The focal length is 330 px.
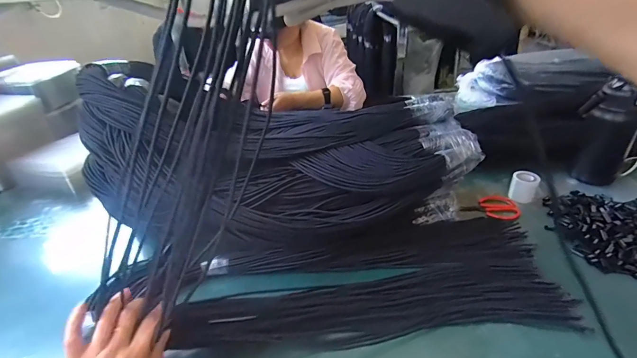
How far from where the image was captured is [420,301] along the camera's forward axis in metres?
0.514

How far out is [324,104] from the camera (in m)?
1.157

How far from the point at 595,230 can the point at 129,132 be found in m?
0.854

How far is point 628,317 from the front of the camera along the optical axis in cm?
47.4

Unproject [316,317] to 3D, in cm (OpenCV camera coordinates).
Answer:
(-0.3, 21.3, 51.0)

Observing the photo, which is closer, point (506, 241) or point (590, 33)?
point (590, 33)

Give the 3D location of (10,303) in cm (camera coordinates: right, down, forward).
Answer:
(-60.6, 24.5, 65.2)

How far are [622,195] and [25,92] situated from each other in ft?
5.591

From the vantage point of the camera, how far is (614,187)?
77.4 centimetres

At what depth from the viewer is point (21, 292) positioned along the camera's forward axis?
66.8 cm

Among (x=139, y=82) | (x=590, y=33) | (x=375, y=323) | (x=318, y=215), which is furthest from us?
(x=139, y=82)

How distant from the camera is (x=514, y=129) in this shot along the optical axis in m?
0.831

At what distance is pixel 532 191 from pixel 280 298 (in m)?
0.587

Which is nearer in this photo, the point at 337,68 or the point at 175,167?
the point at 175,167

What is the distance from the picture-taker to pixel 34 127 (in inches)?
41.86

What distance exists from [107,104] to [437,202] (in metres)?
0.627

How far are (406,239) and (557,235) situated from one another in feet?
0.926

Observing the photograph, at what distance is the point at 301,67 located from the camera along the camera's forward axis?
1.275m

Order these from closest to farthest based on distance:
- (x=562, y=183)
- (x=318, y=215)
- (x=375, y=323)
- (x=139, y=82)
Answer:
(x=375, y=323) < (x=318, y=215) < (x=139, y=82) < (x=562, y=183)

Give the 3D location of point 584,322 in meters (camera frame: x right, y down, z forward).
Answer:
(0.379, 0.205, 0.473)

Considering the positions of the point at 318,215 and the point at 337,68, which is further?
the point at 337,68

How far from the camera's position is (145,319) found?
38.7 centimetres

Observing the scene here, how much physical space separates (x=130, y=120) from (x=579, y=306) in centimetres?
77.0
